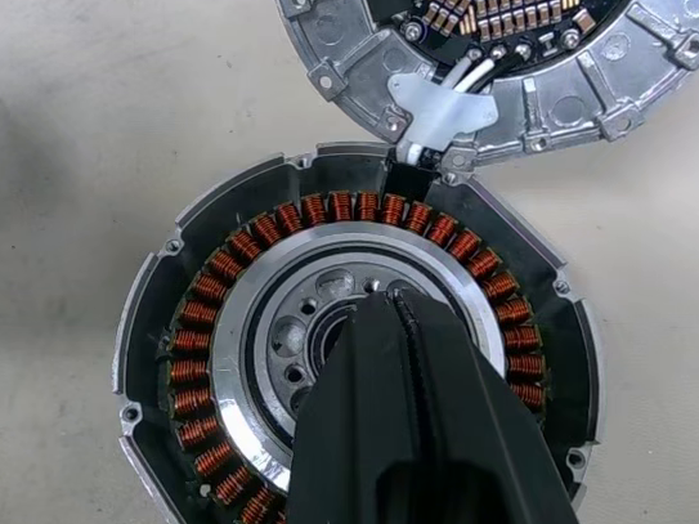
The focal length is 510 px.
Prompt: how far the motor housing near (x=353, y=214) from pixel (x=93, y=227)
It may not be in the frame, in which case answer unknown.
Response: 7.3 cm

